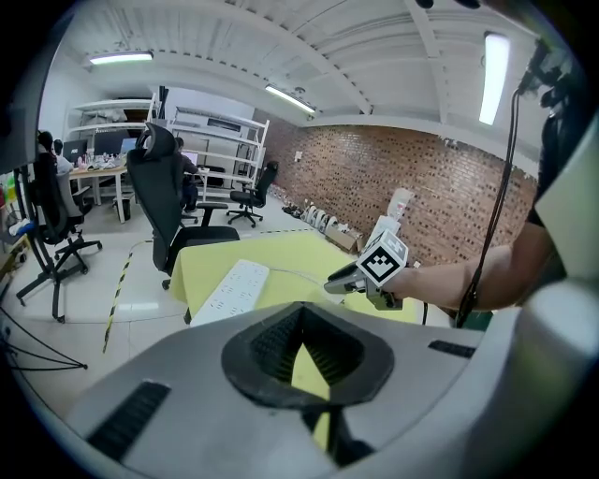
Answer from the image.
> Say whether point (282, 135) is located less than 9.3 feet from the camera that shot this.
no
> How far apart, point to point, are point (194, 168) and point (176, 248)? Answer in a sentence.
In the real scene, point (194, 168) and point (176, 248) are separated by 4.4 feet, point to point.
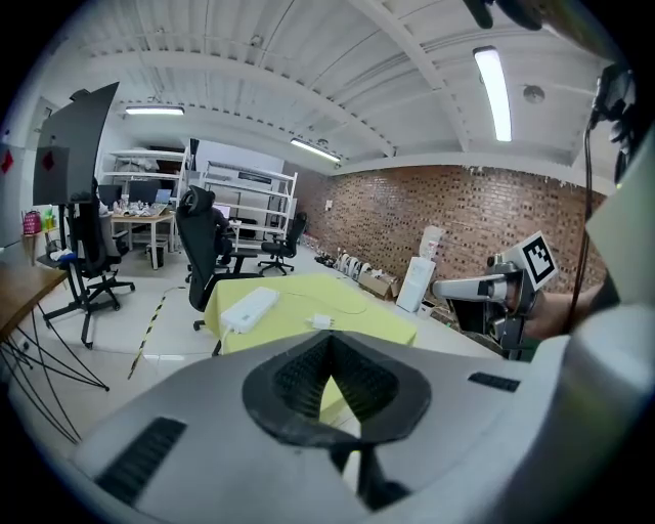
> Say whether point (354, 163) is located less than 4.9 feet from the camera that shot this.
no
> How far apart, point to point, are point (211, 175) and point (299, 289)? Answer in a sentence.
In the real scene, point (211, 175) and point (299, 289) are separated by 15.2 feet, point to point.
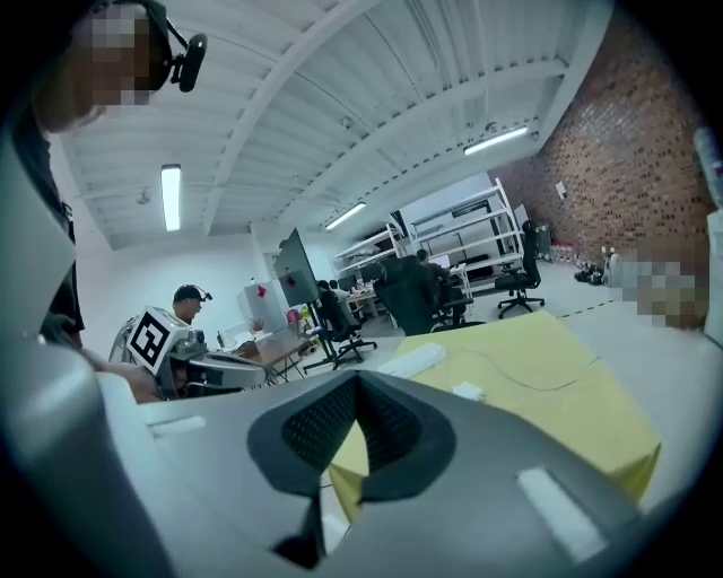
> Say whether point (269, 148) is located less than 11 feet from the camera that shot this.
yes
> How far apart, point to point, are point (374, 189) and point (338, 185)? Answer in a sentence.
In the real scene, point (374, 189) and point (338, 185) are separated by 3.2 feet, point to point.
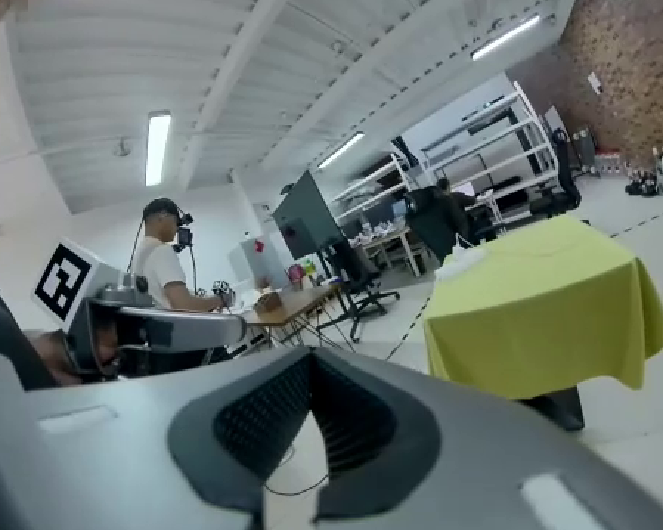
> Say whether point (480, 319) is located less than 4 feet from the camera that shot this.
yes
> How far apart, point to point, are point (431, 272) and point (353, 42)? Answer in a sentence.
In the real scene, point (431, 272) and point (353, 42) are separated by 10.2 feet, point to point.
